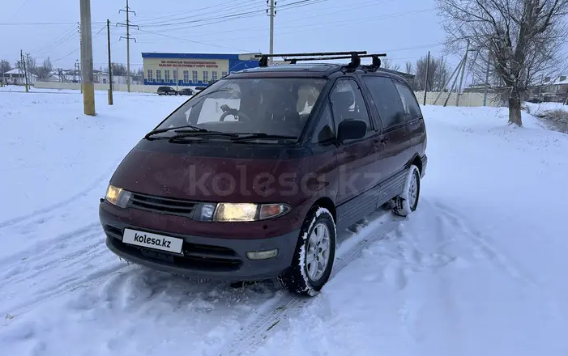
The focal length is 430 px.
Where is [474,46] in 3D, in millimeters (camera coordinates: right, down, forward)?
(8821, -6098, 19740)

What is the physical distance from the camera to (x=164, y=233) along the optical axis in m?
2.95

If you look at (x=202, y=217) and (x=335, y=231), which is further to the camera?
(x=335, y=231)

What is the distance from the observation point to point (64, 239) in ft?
14.4

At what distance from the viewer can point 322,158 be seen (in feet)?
11.2

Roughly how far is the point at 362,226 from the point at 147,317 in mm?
2768

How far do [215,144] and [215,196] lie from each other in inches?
22.2

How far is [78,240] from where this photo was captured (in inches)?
172

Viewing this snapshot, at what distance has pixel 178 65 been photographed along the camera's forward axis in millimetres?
67154

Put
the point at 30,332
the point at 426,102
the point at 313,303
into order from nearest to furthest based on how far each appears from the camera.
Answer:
the point at 30,332
the point at 313,303
the point at 426,102

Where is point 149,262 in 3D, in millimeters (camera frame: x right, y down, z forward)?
(-961, 605, 3043)

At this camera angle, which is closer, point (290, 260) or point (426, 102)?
point (290, 260)

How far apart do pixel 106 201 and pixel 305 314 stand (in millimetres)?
1780

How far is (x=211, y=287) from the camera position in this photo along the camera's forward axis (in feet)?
11.2

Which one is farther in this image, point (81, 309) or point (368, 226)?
point (368, 226)

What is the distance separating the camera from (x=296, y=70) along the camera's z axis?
418 centimetres

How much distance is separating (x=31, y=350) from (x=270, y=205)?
169cm

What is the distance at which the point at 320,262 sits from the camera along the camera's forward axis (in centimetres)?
344

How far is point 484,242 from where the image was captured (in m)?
4.48

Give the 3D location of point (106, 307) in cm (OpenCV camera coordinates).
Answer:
(-127, 93, 305)

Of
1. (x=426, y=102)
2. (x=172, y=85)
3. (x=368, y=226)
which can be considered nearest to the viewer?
(x=368, y=226)

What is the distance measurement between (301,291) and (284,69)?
2.25 m

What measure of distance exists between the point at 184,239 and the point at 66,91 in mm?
44654
